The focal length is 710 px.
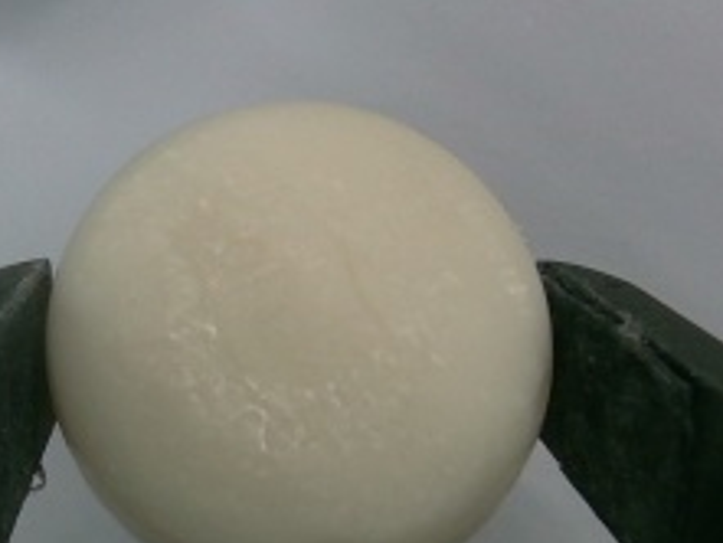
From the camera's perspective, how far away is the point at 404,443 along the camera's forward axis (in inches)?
2.91

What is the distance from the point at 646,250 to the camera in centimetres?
16.4

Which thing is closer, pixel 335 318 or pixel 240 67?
pixel 335 318

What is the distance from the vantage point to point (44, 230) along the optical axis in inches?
6.15

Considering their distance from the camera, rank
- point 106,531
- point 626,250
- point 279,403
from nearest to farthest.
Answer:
point 279,403
point 106,531
point 626,250

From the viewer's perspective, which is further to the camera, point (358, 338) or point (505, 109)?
point (505, 109)

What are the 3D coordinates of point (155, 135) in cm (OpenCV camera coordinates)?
(-4.9, -3.2, 16.4)

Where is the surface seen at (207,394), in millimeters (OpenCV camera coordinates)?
(-16, 13, 72)

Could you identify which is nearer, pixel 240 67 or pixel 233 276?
pixel 233 276

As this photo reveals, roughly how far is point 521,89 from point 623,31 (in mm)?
28

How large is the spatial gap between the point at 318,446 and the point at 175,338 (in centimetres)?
1.9

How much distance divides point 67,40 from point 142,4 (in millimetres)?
21

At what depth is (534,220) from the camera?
0.165 meters

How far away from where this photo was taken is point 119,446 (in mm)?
71

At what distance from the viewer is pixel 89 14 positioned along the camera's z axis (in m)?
0.171

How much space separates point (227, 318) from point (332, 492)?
0.021 metres

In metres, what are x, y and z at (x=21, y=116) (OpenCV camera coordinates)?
(-0.083, -0.038, 0.163)

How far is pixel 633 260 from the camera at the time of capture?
16.4 cm

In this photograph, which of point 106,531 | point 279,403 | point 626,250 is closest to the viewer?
point 279,403

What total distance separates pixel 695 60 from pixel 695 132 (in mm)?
18

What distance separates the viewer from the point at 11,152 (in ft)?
0.526

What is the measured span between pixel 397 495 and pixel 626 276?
105 millimetres

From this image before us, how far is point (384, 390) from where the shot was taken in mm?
75
